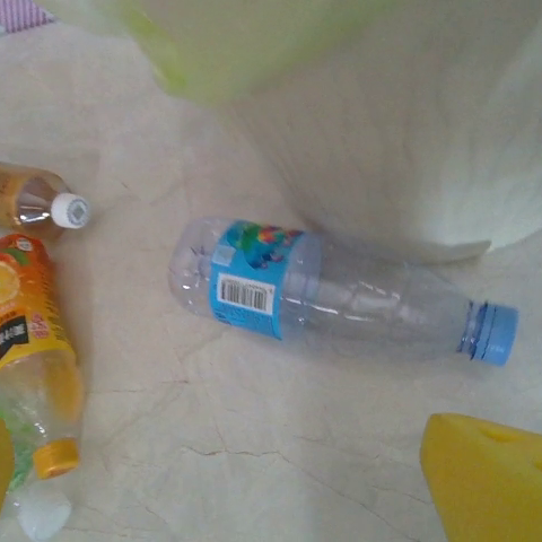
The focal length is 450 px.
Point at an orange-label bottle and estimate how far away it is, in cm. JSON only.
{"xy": [27, 339], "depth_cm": 33.6}
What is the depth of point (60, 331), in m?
0.36
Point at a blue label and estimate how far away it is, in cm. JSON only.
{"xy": [250, 279], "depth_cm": 25.8}
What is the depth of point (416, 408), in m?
0.26
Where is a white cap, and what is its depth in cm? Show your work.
Position in the image: (70, 211)
Edges: (51, 211), (89, 211)
Size in the image = 89 - 51 = 38 px
Actual size ≈ 3.4 cm
Distance from the camera = focal length * actual size / size in the image = 450 * 3.4 / 38 = 40.3 cm
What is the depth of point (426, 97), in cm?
13.6
